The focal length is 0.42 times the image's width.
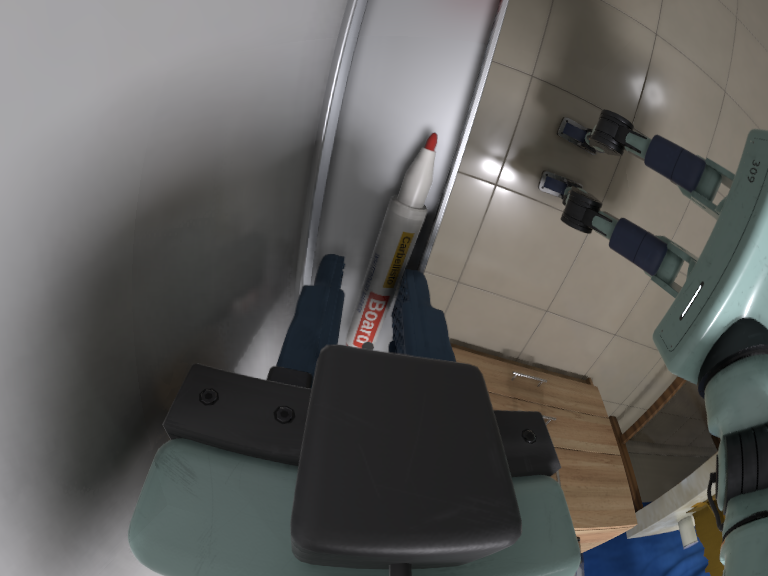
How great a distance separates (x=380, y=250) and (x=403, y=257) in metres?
0.011

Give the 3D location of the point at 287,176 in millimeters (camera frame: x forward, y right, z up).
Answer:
(114, -37, 43)

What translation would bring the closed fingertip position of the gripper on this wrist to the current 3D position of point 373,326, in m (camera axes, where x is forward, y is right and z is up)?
(0.010, 0.002, -0.021)

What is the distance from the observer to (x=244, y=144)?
78 millimetres

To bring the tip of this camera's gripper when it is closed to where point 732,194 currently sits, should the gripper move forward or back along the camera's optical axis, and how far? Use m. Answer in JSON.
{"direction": "forward", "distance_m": 0.080}

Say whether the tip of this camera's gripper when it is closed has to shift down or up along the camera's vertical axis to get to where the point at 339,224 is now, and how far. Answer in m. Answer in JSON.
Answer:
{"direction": "up", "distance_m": 0.031}

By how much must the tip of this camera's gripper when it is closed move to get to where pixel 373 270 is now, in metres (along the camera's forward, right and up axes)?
(-0.006, 0.002, 0.007)

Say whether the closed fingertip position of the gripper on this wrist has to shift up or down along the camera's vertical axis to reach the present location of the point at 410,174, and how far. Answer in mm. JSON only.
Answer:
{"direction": "up", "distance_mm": 47}

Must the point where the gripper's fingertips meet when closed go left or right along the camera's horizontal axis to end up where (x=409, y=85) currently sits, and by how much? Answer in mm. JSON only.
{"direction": "right", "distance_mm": 18}

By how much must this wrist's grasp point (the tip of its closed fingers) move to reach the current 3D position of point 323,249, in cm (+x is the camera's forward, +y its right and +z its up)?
(1.1, -2.5, 2.0)

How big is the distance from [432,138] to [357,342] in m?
0.112

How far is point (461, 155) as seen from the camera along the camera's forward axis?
124mm

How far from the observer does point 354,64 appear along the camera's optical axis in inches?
4.66

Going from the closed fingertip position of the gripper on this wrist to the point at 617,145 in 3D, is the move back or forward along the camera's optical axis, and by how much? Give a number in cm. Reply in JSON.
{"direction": "forward", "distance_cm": 33.9}

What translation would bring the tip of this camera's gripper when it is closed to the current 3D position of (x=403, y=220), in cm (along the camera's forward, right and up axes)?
(-2.3, 1.5, 2.8)

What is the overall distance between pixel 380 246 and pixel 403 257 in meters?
0.012

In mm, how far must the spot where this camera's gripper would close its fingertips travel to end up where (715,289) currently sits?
450

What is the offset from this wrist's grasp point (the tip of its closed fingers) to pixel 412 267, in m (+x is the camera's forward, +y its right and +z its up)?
(0.007, 0.022, 0.010)

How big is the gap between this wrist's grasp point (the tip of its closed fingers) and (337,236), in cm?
3.1

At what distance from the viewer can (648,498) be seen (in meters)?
1.162
